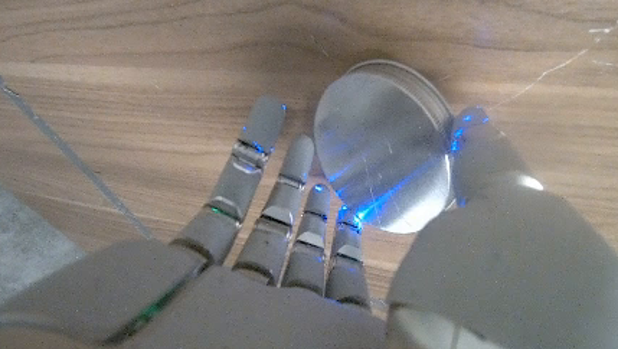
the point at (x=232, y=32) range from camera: 7.8in
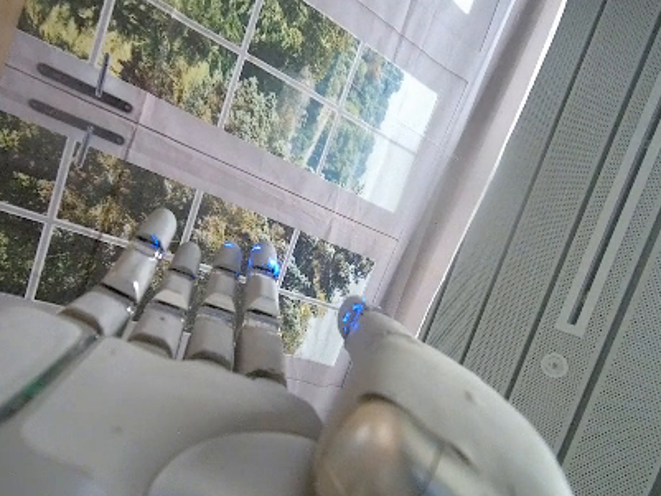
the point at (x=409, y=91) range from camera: 30.0in
